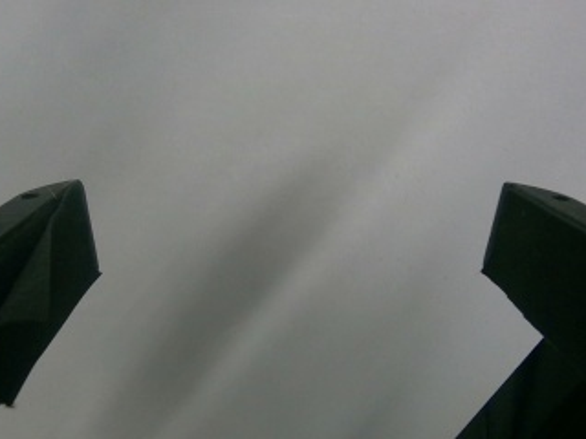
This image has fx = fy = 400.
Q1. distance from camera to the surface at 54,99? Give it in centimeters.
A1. ~13.4 centimeters

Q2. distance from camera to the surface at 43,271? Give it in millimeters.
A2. ~69 millimeters

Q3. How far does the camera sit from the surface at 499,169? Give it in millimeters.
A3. ~166 millimeters

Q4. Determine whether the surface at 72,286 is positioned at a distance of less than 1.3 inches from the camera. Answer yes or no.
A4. no

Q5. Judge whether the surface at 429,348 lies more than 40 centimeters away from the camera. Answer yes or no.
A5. no

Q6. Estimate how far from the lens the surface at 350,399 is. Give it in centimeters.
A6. ~17.1 centimeters

